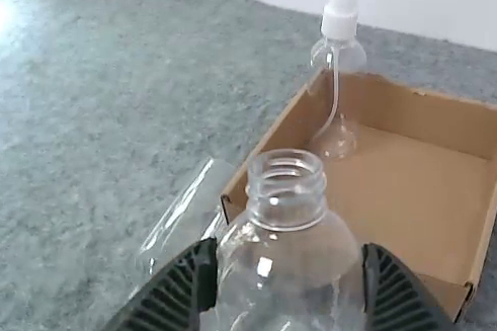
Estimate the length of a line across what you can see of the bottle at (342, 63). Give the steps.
Physical span: about 3.9 cm
Edges: (311, 63), (365, 64)
Span in the image = sqrt((365 - 311)^2 + (64 - 63)^2) = 54 px
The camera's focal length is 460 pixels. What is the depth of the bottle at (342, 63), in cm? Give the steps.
Depth = focal length * physical span / span in the image = 460 * 3.9 / 54 = 33.2 cm
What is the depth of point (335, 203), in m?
0.35
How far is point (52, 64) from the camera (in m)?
0.50
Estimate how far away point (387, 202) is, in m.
0.35
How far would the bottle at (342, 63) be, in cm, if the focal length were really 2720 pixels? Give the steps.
Depth = focal length * physical span / span in the image = 2720 * 3.9 / 54 = 196.4 cm
